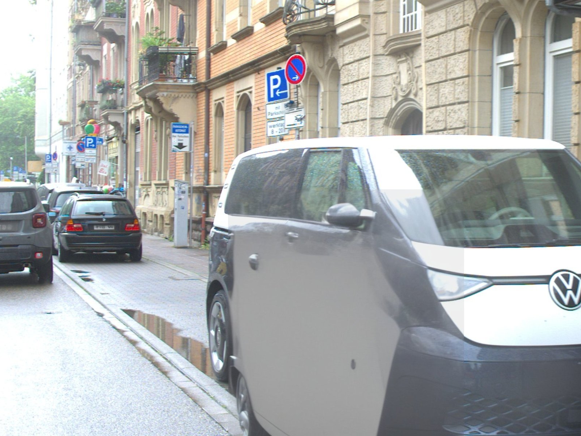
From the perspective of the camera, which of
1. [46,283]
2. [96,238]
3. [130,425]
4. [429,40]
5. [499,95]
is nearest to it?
[130,425]

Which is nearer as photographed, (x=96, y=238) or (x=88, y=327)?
(x=88, y=327)

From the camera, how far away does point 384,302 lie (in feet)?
21.6

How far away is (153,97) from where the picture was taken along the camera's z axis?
39122 mm

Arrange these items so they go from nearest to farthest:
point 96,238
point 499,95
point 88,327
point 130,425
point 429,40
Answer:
point 130,425
point 88,327
point 499,95
point 429,40
point 96,238

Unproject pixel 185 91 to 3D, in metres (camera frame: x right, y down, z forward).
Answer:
(-2.75, -3.28, 32.46)

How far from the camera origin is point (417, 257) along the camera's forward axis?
260 inches

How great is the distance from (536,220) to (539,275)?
1.39m

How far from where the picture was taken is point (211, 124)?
106 ft

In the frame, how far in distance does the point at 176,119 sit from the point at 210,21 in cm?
339

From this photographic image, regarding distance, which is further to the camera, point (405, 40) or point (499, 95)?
point (405, 40)

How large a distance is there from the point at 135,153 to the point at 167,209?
37.7ft

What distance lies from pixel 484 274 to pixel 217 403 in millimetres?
3191

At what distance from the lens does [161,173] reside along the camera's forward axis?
138 feet

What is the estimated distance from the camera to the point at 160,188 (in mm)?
41758

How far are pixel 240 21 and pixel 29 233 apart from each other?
1133 cm

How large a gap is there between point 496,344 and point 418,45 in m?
11.4

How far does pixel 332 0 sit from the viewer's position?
843 inches

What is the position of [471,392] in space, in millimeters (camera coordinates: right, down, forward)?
(926, 886, 6359)

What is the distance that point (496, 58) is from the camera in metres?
15.1

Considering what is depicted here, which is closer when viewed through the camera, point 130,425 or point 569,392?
point 569,392

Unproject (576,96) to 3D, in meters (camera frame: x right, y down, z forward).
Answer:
(3.12, -1.31, 13.52)

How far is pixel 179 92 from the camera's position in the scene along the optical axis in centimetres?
3242
